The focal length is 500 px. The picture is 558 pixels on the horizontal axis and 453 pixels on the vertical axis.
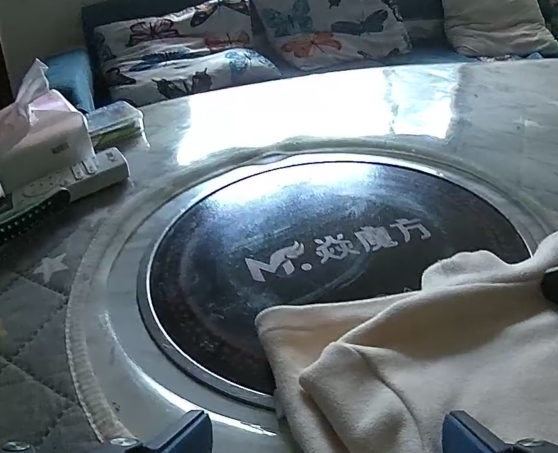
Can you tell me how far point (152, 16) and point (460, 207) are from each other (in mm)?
1804

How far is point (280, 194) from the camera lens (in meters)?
0.345

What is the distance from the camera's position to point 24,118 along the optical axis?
0.364 m

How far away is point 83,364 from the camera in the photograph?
22.1cm

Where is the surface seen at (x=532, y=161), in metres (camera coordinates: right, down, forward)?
(0.207, -0.061, 0.368)

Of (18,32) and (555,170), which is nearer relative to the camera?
(555,170)

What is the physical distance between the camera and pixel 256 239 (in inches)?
11.85

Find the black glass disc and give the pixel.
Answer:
(325,266)

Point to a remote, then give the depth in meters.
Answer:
(86, 176), 0.360 meters

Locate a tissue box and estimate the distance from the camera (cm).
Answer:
(34,137), 36.4 cm

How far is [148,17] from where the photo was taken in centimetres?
178.5

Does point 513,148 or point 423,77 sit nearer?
point 513,148

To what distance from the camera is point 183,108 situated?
521 mm

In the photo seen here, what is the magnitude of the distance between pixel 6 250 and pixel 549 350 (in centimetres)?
34.0

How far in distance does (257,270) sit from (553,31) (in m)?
2.665

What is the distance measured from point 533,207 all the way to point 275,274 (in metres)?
0.186

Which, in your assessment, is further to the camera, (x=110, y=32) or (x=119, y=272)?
(x=110, y=32)

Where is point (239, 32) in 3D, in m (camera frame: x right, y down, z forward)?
(-0.166, -0.763, 1.821)

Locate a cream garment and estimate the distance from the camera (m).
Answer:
(511, 357), 0.175 m

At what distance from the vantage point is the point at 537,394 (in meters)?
0.157

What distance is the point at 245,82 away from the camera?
1672mm
